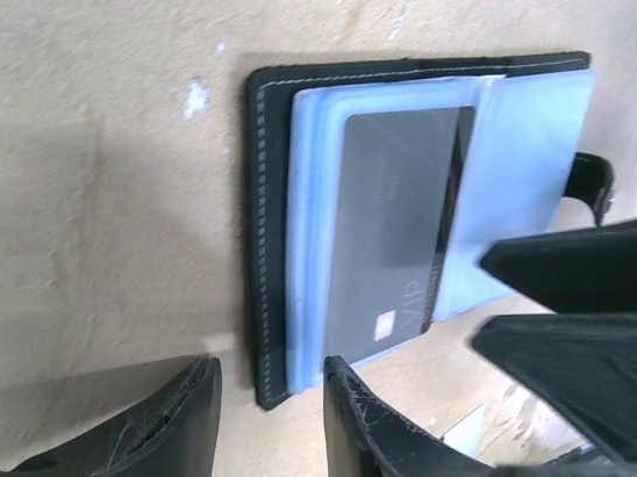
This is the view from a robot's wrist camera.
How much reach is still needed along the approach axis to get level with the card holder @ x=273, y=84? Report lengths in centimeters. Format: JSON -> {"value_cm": 3.3}
